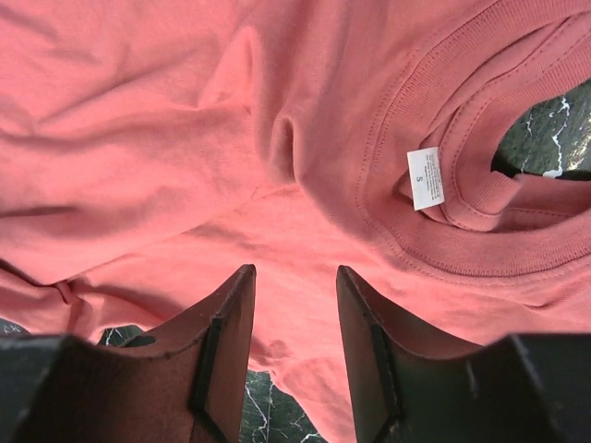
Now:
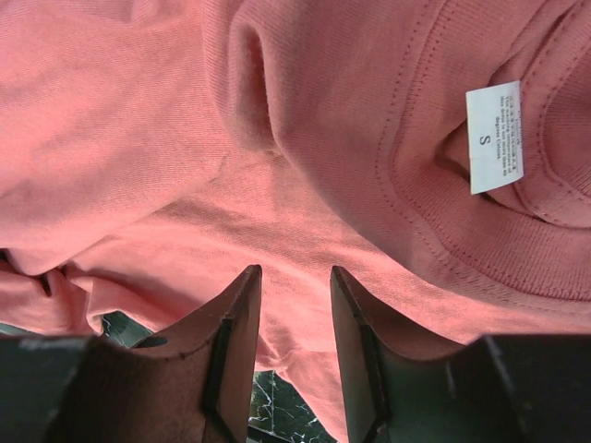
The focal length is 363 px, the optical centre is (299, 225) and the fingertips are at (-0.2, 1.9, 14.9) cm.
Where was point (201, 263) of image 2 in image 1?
[213, 279]
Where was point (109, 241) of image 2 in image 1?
[129, 258]
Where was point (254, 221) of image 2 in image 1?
[266, 240]
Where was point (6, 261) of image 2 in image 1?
[17, 273]
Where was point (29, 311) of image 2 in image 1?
[41, 314]
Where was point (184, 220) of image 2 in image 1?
[209, 239]
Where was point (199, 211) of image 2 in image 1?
[222, 233]
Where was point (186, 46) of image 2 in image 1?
[230, 115]
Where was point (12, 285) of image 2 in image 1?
[28, 292]
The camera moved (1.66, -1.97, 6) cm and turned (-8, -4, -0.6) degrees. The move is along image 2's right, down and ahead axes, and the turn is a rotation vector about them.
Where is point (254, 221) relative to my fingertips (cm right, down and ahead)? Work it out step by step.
Match in image 1: (266, 240)
Lens distortion: small
Corrected for the turn = (266, 240) rotated by (8, 4, 0.6) degrees = (292, 189)
Parallax in x = 292 - 254 = 38 px
Pixels from centre = 292 - 299 = -7 px
Depth = (focal length * move right - pixels from centre * move ahead) / parallax = (363 * 1.66 - (-7) * 6) / 38 = (602.58 - (-42)) / 38 = 644.58 / 38 = 17.0 cm
Right of the camera = (x - centre x) * depth / focal length = (254 - 299) * 17.0 / 363 = -2.1 cm
Down from the camera = (y - centre y) * depth / focal length = (221 - 225) * 17.0 / 363 = -0.2 cm
Offset = (right, down, depth) - fingertips = (-2.1, -0.2, 17.0) - (-0.2, 1.9, 14.9) = (-1.9, -2.1, 2.1) cm
If I closed now, would that point be between the fingertips? no
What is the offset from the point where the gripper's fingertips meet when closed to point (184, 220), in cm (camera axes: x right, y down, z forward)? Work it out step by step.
Match in image 1: (209, 239)
Lens distortion: small
Corrected for the turn = (209, 239) rotated by (8, 4, 0.6) degrees = (235, 188)
Parallax in x = 235 - 184 = 51 px
Pixels from centre = 235 - 299 = -64 px
Depth = (focal length * move right - pixels from centre * move ahead) / parallax = (363 * 1.66 - (-64) * 6) / 51 = (602.58 - (-384)) / 51 = 986.58 / 51 = 19.3 cm
Right of the camera = (x - centre x) * depth / focal length = (184 - 299) * 19.3 / 363 = -6.1 cm
Down from the camera = (y - centre y) * depth / focal length = (220 - 225) * 19.3 / 363 = -0.3 cm
Offset = (right, down, depth) - fingertips = (-6.1, -0.3, 19.3) - (-0.2, 1.9, 14.9) = (-5.9, -2.2, 4.4) cm
If I closed now, would that point be between the fingertips? no
